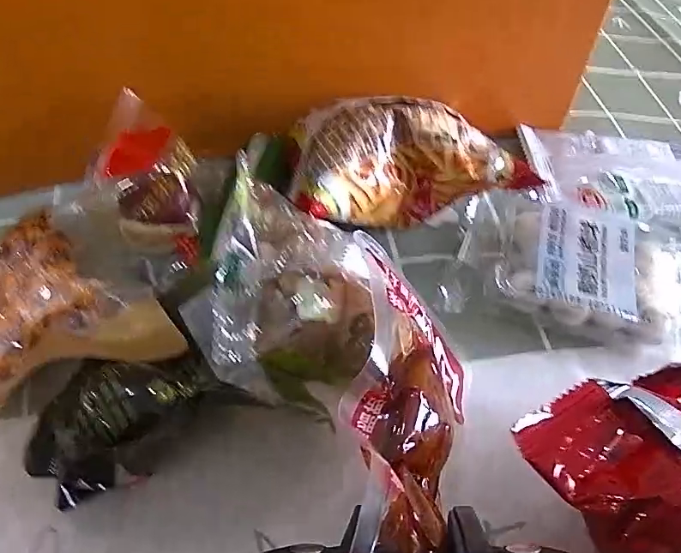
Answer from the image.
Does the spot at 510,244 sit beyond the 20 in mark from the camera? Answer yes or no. no
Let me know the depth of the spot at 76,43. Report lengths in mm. 220 mm
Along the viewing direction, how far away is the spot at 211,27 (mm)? 231 mm
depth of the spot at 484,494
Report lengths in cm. 18.8 cm
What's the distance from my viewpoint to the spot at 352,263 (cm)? 18.8 cm
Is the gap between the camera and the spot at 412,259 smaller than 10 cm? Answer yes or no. no
